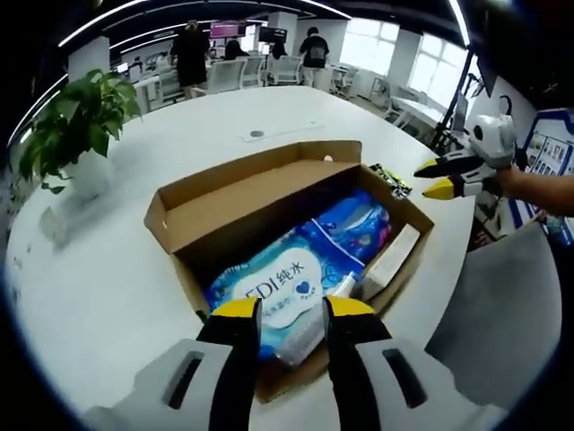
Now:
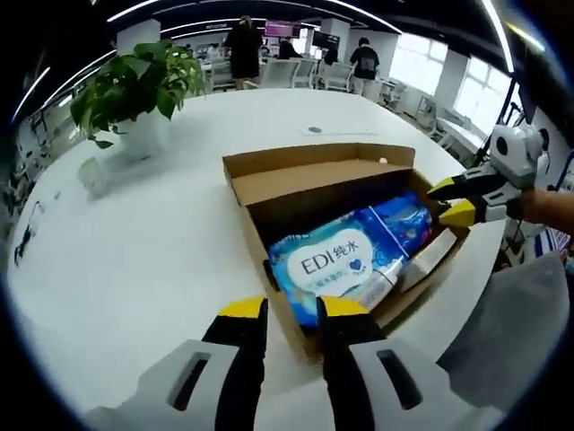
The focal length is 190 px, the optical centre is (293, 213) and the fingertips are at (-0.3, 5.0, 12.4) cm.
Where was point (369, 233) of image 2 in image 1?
[316, 248]
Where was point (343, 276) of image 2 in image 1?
[290, 302]
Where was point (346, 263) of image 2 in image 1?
[292, 288]
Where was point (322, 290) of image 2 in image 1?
[270, 320]
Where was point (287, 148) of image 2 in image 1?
[223, 165]
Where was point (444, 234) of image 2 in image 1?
[404, 232]
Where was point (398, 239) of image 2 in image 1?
[349, 250]
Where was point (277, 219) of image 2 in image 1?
[214, 252]
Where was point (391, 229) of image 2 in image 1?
[339, 241]
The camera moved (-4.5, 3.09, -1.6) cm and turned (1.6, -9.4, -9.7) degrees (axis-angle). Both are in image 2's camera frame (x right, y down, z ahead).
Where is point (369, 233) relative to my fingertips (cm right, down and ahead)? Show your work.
In image 1: (316, 248)
Lens distortion: small
Without the rotation = (316, 248) rotated by (-1.6, 9.4, 9.7) degrees = (342, 261)
Disparity in y = 261 - 233 = 28 px
Pixels from centre = 261 - 213 = 48 px
Depth = (focal length × move down - pixels from centre × move ahead) / disparity = (190 × 3.09 - 48 × (-1.6)) / 28 = (587.1 - (-76.8)) / 28 = 663.9 / 28 = 23.7 cm
Right of the camera ≈ 10.1 cm
Down from the camera ≈ 2.5 cm
Offset = (right, down, depth) - fingertips = (10.1, 2.5, 23.7) - (-0.3, 5.0, 12.4) = (10.4, -2.5, 11.3) cm
Between the fingers? no
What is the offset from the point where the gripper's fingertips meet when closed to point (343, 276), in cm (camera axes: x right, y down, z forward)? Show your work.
In image 1: (290, 302)
Lens distortion: too large to triangulate
Estimated depth ≈ 20.4 cm
Right of the camera ≈ 5.7 cm
Down from the camera ≈ 7.1 cm
Offset = (right, down, depth) - fingertips = (5.7, 7.1, 20.4) - (-0.3, 5.0, 12.4) = (6.0, 2.1, 8.0) cm
Between the fingers? no
